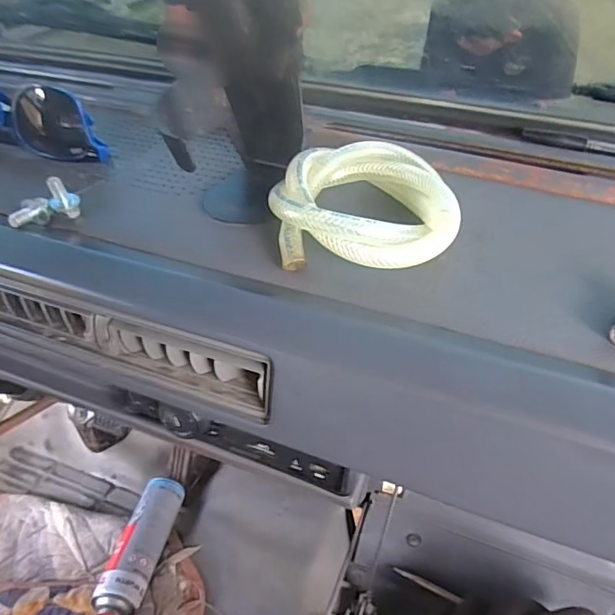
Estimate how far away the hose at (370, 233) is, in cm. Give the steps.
Endpoints: (268, 204), (458, 202)
Physical size ≈ 11.1 cm
Size in the image = √((458 − 268)² + (204 − 202)²) = 190 px
Focal length ≈ 500 px
Depth = focal length × physical size / size in the image = 500 × 11.1 / 190 = 29.2 cm
